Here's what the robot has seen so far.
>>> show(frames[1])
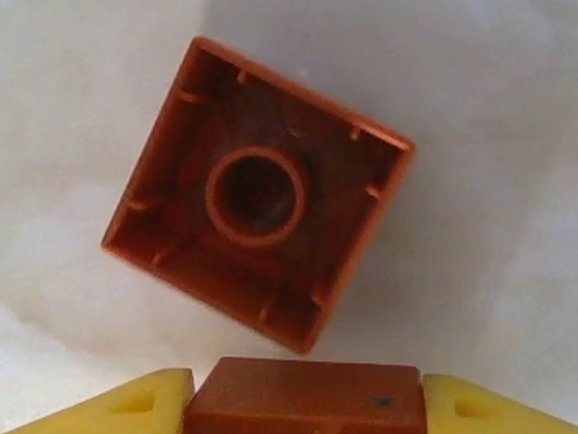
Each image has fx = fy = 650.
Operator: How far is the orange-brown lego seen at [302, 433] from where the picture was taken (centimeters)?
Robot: 7.8 cm
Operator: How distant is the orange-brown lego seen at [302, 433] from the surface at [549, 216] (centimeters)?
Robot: 5.3 cm
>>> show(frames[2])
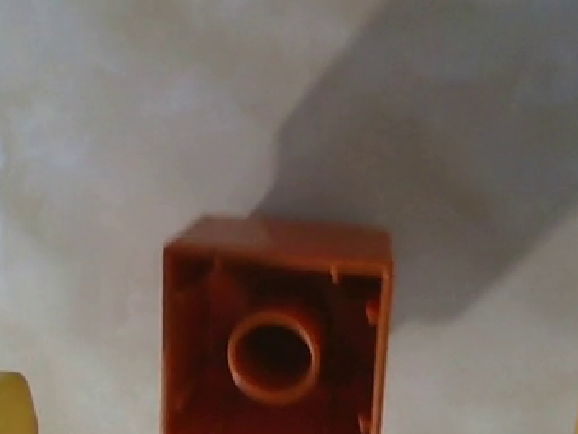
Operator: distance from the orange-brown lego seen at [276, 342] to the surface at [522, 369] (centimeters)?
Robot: 4.4 cm
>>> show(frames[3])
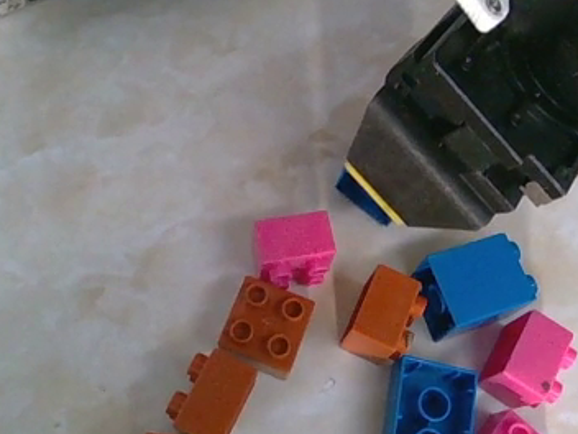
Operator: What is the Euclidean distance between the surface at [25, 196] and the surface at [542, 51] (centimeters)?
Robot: 23.1 cm
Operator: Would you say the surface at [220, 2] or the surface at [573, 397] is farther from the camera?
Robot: the surface at [220, 2]
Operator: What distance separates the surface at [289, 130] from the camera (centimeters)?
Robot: 32.7 cm
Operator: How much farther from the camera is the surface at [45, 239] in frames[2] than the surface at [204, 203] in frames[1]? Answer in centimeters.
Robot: 2.3 cm
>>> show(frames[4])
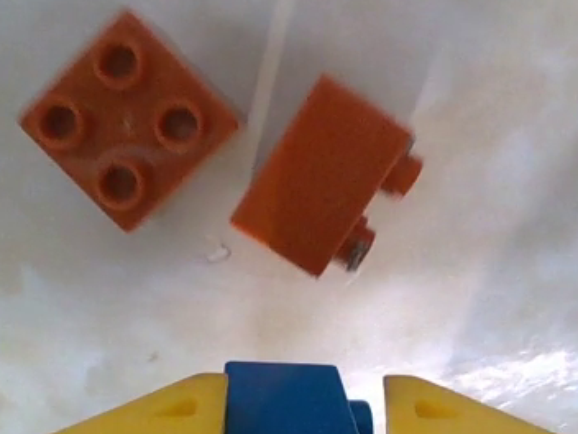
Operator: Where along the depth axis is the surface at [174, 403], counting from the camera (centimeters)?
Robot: 8.4 cm
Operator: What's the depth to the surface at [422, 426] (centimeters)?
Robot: 7.7 cm
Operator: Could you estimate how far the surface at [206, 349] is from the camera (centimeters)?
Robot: 15.2 cm
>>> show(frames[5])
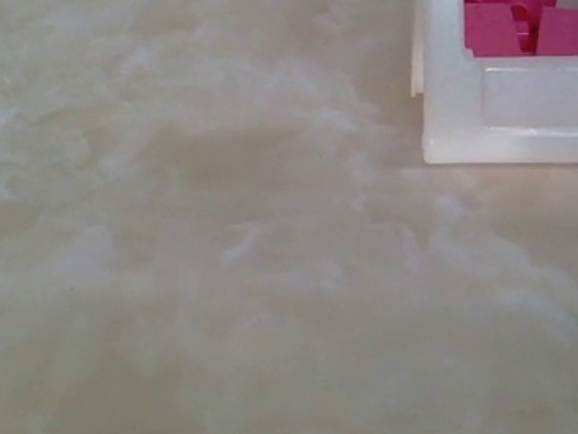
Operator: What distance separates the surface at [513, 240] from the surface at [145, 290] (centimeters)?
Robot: 10.9 cm
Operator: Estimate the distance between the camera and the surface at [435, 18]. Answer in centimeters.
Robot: 16.6 cm
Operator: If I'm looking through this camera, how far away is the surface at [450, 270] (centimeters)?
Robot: 18.6 cm
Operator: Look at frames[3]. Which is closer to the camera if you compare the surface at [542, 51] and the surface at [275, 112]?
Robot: the surface at [542, 51]
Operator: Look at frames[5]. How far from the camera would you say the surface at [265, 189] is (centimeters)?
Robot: 21.1 cm
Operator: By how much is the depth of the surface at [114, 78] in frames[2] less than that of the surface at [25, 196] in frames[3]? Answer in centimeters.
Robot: 19.0 cm
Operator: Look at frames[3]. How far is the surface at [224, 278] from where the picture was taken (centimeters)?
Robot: 29.4 cm
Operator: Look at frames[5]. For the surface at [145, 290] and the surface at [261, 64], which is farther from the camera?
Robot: the surface at [261, 64]
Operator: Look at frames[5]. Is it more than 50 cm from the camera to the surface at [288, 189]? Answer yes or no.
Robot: no
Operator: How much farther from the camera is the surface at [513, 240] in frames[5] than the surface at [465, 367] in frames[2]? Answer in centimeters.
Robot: 7.8 cm
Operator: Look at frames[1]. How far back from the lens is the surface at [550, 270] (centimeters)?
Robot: 10.3 cm
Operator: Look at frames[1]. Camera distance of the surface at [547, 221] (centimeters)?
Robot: 10.2 cm
